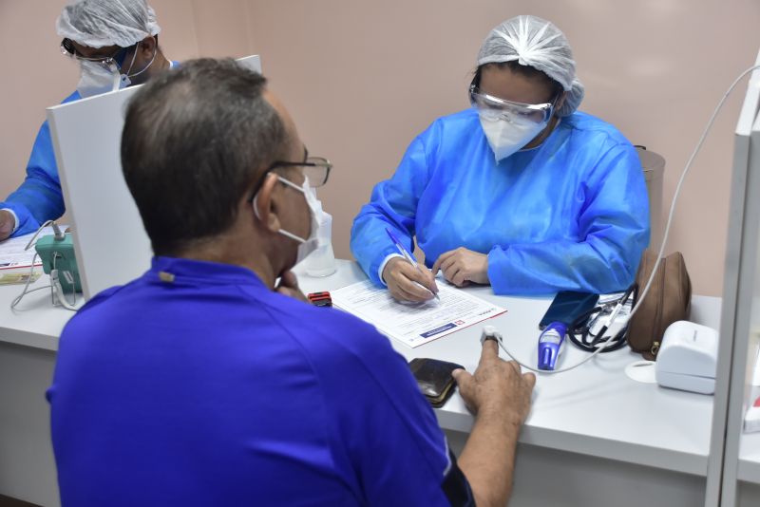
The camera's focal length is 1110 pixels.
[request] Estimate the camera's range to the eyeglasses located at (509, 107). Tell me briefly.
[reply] Depth: 1.98 meters.
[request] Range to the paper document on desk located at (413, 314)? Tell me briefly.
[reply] About 1.86 meters from the camera.
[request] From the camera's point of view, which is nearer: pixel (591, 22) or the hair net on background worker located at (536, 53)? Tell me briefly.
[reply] That would be the hair net on background worker located at (536, 53).
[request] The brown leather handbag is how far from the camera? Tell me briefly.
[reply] Around 1.67 meters.
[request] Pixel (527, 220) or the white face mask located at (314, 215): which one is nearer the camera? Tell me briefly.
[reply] Should be the white face mask located at (314, 215).
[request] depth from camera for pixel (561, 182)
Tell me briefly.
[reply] About 2.03 meters from the camera.
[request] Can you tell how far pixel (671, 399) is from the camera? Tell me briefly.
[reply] Around 1.57 meters.
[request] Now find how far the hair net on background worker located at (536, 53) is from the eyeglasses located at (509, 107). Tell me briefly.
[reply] Straight line: 0.11 meters.
